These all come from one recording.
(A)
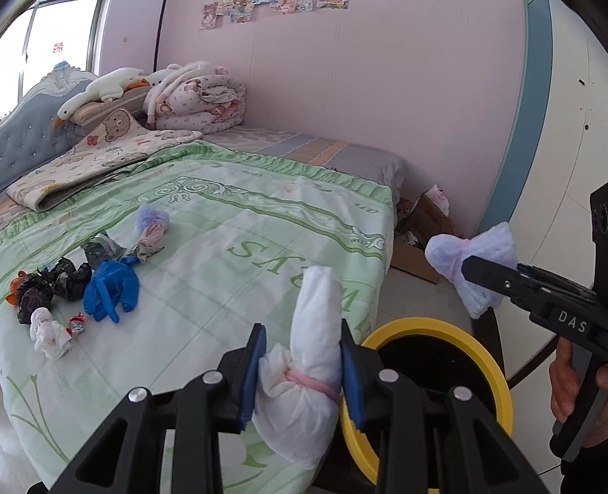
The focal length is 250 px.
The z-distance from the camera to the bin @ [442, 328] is 13.4 inches.
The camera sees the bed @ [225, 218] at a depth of 19.9 inches.
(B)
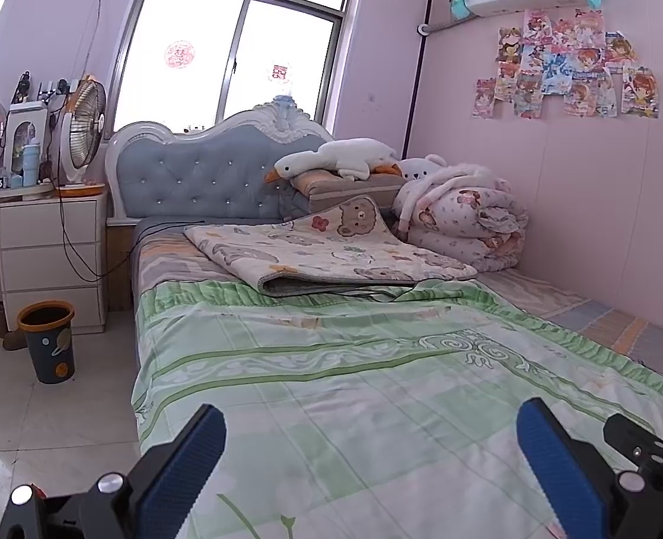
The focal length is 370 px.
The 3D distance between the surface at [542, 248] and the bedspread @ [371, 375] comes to 64.7 inches.
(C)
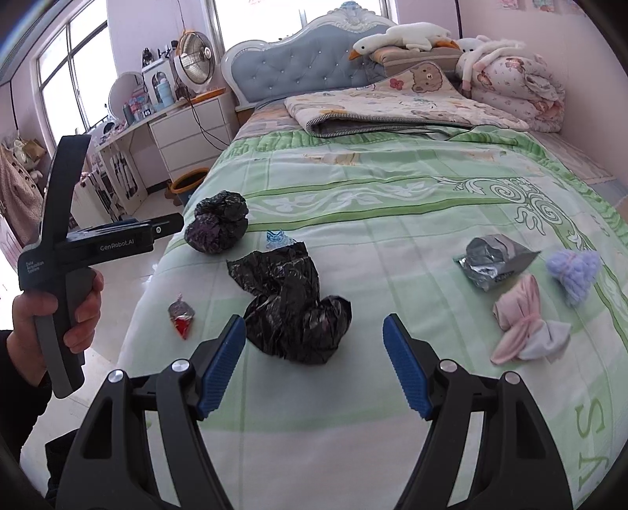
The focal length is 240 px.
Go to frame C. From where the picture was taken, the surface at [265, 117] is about 35.0 inches away.
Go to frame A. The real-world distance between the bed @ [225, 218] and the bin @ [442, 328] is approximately 18.0 inches.
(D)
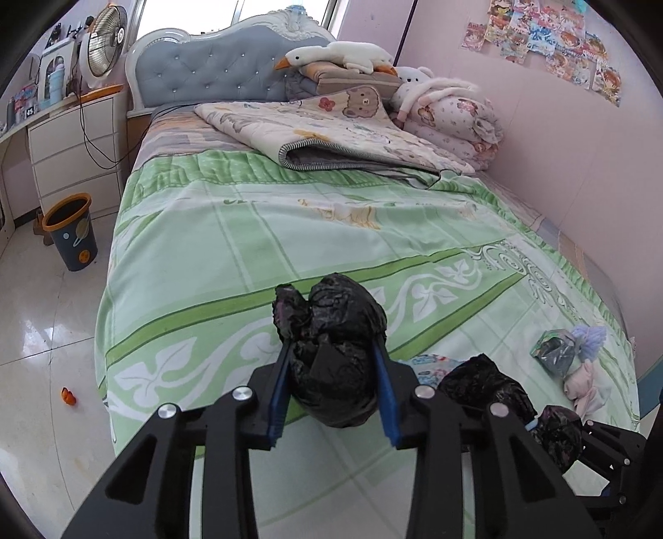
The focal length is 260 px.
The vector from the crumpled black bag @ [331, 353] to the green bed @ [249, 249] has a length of 6.3 inches.
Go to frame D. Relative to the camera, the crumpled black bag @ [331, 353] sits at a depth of 3.8 inches.
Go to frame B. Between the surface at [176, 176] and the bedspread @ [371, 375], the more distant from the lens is the surface at [176, 176].
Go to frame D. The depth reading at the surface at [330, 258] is 9.8 inches.
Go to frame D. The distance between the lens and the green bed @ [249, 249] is 8.8 inches.
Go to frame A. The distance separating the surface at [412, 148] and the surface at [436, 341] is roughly 55.3 inches.
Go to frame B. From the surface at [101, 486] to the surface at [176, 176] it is 80.5 inches.
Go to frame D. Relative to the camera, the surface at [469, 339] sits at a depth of 8.7 inches.
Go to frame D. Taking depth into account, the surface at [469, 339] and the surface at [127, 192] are 20.1 inches apart.
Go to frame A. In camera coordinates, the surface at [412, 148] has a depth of 55.5 inches.
